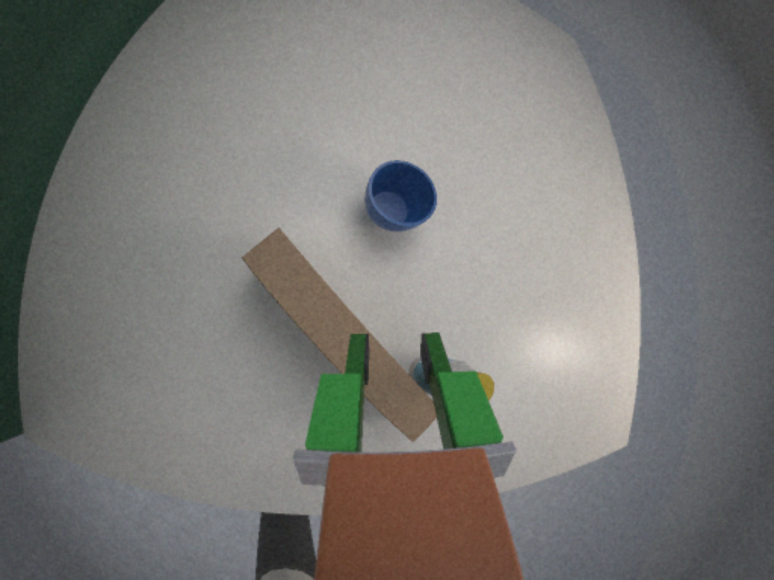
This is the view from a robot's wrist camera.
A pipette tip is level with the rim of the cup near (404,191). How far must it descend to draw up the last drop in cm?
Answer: 5.3
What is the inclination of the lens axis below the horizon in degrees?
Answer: 71
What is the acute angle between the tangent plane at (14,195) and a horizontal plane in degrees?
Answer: 90
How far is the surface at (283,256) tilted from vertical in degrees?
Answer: 90
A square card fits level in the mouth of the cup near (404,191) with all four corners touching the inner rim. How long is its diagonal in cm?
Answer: 7.3
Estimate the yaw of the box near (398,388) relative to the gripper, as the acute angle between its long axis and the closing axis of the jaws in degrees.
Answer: 48
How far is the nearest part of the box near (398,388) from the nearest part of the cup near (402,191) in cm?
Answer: 9.3
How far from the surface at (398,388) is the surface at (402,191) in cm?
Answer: 23.7
